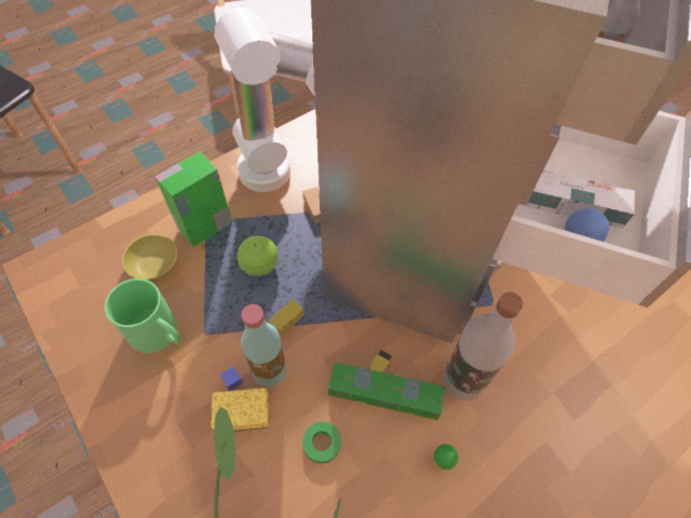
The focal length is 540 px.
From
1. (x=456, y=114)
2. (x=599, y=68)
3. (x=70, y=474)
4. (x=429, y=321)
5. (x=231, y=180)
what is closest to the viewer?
(x=599, y=68)

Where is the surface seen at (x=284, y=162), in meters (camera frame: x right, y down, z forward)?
(-0.131, -0.208, 1.162)

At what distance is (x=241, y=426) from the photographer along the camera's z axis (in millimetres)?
880

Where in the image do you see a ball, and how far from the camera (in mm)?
[587,223], 727 mm

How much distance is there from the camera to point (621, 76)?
47.5cm

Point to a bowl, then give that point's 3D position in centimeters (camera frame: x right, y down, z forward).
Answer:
(150, 257), at (-38.6, -0.3, 106.9)

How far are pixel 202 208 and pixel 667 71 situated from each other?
0.79m

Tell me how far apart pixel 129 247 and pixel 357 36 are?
71.2 centimetres

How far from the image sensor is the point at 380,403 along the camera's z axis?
90.5 cm

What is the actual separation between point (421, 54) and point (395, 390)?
0.57 m

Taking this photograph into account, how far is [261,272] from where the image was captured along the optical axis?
39.91 inches

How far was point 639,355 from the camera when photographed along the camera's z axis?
98.0 cm

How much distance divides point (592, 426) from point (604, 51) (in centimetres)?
67.3

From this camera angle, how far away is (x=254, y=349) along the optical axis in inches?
31.91

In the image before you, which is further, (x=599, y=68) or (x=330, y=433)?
(x=330, y=433)

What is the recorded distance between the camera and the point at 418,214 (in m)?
0.71

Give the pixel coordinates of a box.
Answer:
(312, 203)

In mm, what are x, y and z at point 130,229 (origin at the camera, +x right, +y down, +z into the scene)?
(-442, -61, 1108)

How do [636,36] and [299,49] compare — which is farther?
[299,49]

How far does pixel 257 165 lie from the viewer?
1092mm
